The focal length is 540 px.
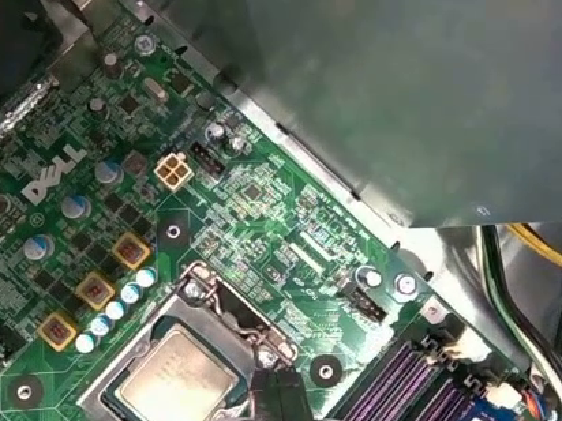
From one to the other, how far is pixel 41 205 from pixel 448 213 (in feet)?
0.455

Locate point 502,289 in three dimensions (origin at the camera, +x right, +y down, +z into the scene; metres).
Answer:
(0.081, 0.029, 0.206)

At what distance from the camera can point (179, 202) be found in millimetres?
198

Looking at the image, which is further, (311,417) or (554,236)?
(554,236)

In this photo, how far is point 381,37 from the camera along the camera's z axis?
4.28 inches

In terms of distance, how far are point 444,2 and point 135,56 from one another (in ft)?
0.461

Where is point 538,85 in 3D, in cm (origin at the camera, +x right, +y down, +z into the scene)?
(4.1, -2.0, 8.8)

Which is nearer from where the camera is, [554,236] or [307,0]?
[307,0]

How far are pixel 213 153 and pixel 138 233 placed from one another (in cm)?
4.0

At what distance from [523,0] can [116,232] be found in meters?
0.156

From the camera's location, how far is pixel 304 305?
0.666 ft

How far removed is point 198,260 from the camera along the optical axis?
0.193 metres

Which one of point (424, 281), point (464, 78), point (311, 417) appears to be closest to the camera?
point (464, 78)

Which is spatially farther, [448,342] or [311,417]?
[448,342]

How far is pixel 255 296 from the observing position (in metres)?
0.201

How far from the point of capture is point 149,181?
196 millimetres

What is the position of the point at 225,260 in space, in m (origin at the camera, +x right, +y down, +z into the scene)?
(-0.021, 0.018, 0.199)

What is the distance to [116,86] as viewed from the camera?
19.7cm

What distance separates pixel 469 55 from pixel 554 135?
0.020m

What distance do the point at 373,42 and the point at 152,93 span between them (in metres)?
0.109

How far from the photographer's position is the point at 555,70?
8.2 centimetres

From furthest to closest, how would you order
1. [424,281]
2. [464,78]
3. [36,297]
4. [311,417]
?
[424,281], [36,297], [311,417], [464,78]

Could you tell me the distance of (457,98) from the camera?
10.8 centimetres
